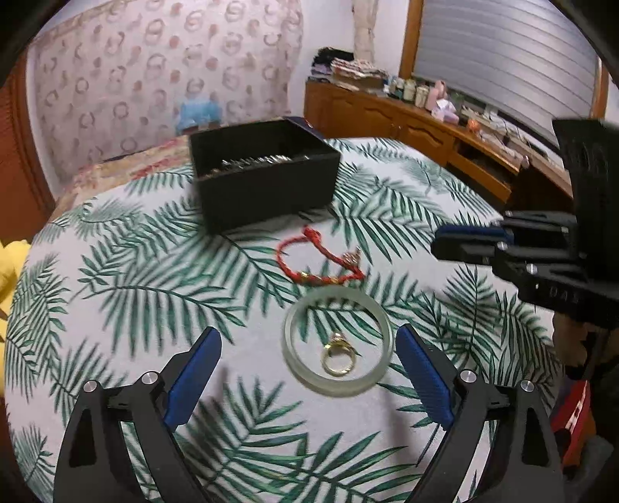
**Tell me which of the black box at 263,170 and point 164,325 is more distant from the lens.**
The black box at 263,170, by depth.

